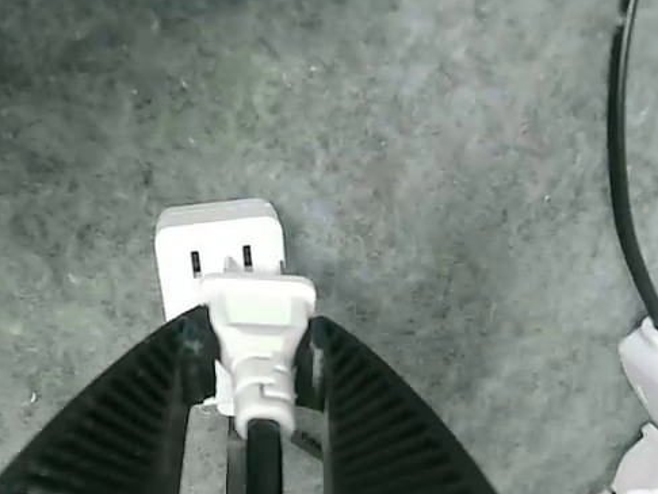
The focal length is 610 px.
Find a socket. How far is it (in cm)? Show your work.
Pixel: (215, 251)
Edges: (158, 265), (283, 244)
Size in the image = sqrt((283 - 158)^2 + (265 - 244)^2) = 127 px
Real size ≈ 3.0 cm
Depth = focal length * real size / size in the image = 610 * 3.0 / 127 = 14.4 cm
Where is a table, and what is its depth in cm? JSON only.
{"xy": [11, 114], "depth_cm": 14.4}
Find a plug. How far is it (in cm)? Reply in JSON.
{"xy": [256, 332], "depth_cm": 12.5}
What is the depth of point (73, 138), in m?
0.148
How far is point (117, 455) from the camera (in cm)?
8.9
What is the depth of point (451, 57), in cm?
15.4
